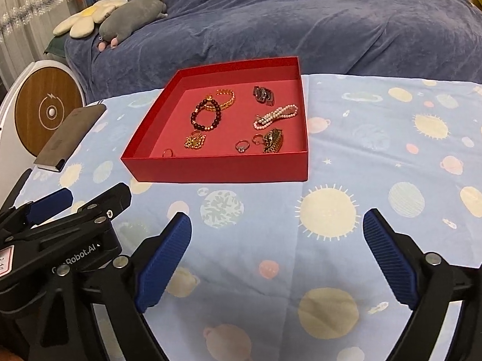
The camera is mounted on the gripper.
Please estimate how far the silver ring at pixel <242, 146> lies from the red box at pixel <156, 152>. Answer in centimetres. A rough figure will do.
They're about 14 cm apart.

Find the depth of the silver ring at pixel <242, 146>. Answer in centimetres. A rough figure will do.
The depth is 32 cm.

